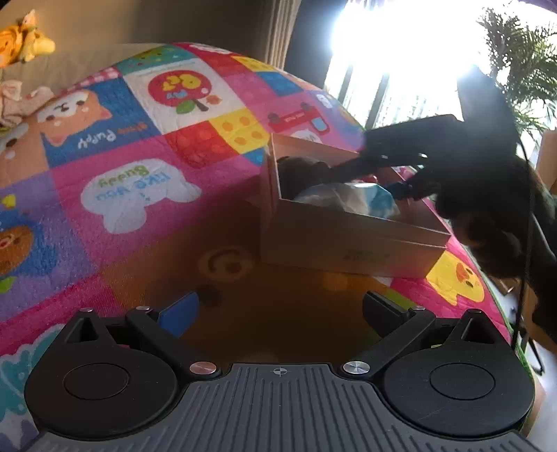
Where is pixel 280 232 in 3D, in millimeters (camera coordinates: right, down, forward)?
(1, 2, 221)

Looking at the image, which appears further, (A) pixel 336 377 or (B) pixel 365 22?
(B) pixel 365 22

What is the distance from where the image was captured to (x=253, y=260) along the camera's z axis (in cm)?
24.0

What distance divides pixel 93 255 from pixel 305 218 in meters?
0.192

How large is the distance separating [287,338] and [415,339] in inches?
4.86

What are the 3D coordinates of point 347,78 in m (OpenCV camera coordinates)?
(0.899, -2.010, 2.949)

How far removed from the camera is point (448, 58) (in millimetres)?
1746

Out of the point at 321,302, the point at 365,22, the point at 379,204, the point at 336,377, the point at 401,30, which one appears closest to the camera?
the point at 336,377

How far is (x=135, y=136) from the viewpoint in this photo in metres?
0.345

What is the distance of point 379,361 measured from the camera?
6.4 centimetres

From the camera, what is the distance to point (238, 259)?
23.7cm

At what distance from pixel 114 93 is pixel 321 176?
41.0 centimetres

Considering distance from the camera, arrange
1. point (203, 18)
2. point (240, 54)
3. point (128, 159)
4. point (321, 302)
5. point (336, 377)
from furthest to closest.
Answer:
point (203, 18) → point (240, 54) → point (128, 159) → point (321, 302) → point (336, 377)

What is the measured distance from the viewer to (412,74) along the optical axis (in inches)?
86.05

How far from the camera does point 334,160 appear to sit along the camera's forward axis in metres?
0.378

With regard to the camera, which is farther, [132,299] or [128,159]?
[128,159]

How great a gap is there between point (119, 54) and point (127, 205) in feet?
3.408

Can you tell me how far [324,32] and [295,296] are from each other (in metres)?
1.275

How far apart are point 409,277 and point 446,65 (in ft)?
8.991

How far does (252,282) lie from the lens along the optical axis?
0.218 meters

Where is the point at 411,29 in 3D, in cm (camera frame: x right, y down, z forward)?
(142.4, -217.1, 191.4)

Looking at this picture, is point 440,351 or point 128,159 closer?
point 440,351

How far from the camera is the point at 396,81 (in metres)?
2.369
